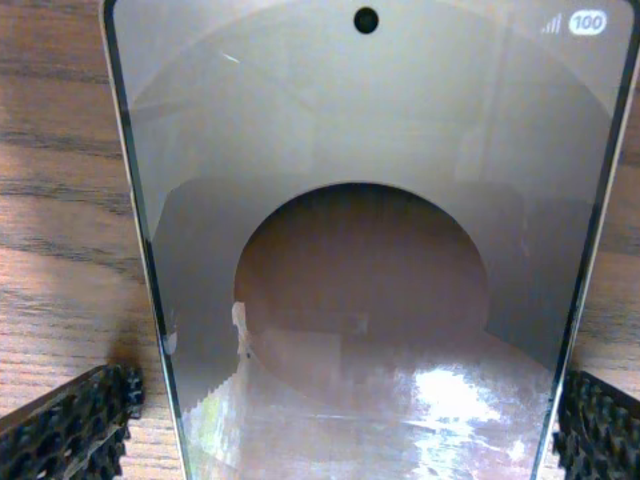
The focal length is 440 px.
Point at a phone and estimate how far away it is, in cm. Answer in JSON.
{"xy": [372, 140], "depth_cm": 6.8}
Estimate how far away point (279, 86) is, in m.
0.066
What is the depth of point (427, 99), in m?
0.066
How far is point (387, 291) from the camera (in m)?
0.079
